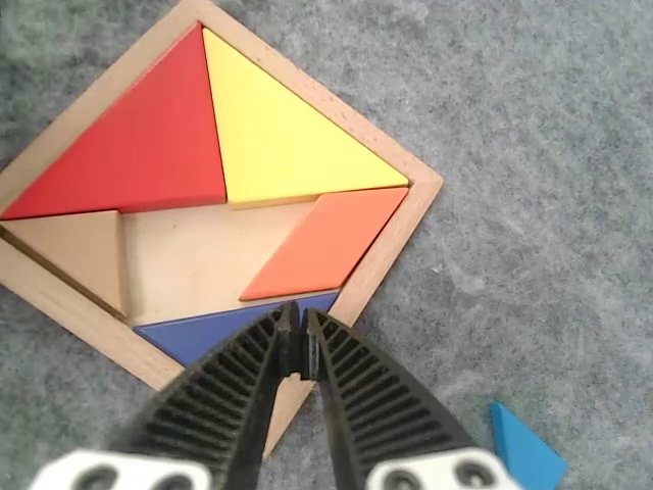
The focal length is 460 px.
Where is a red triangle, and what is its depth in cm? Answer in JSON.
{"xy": [144, 134], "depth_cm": 15.8}
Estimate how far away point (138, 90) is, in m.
0.16
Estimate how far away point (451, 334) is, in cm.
17.9
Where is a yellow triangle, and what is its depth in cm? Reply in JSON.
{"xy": [281, 134], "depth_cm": 17.0}
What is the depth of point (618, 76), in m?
0.23
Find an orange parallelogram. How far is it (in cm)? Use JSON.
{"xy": [327, 240], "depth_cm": 16.6}
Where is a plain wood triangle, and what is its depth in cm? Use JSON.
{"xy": [77, 250], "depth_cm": 14.6}
